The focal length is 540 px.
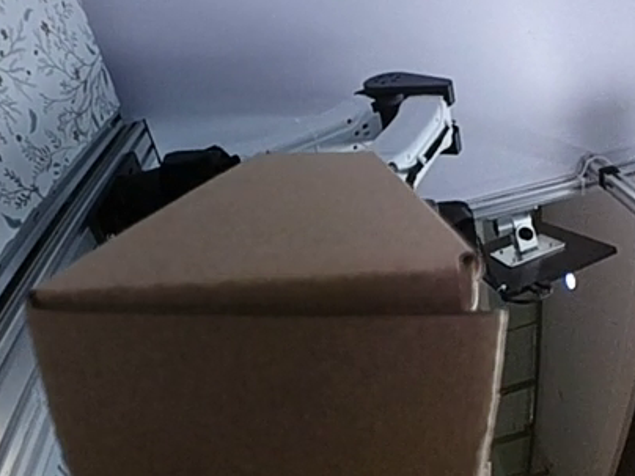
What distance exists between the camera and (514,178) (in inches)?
34.72

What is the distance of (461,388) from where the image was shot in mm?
55

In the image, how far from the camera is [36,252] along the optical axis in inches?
16.40

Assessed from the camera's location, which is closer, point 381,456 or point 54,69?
point 381,456

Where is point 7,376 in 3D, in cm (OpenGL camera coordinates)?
(-22.1, -10.0, -32.9)

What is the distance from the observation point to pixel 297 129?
62.7 centimetres

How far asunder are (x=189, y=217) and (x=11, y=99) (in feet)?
1.45

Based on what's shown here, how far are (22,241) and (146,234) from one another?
0.39m

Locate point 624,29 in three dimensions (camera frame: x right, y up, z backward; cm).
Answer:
(53.1, 35.4, -77.0)

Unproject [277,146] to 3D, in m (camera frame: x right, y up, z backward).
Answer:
(-0.046, 0.106, -0.613)

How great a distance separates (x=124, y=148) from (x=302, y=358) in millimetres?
677

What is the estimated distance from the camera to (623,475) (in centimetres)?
354.2

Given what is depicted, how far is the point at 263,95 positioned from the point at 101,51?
251 mm

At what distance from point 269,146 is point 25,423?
403 millimetres

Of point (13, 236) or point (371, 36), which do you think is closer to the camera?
point (13, 236)

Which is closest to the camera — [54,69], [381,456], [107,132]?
[381,456]

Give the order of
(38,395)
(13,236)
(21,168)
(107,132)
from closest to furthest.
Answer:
1. (38,395)
2. (13,236)
3. (21,168)
4. (107,132)

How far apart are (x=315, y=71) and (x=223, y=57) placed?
13.5cm

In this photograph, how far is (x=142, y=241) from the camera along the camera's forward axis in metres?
0.07

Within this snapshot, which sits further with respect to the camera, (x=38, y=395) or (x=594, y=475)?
(x=594, y=475)

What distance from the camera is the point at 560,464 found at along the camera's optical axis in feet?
14.63

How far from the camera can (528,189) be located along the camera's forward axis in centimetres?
89.6

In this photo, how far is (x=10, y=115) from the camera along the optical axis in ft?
1.36
